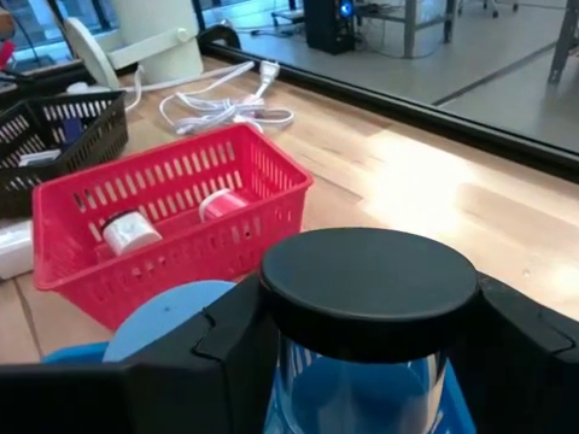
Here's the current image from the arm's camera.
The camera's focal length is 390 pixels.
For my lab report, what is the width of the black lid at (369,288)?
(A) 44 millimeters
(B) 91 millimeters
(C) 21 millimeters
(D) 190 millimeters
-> (A)
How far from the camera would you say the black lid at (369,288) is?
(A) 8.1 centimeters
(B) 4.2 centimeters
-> (A)
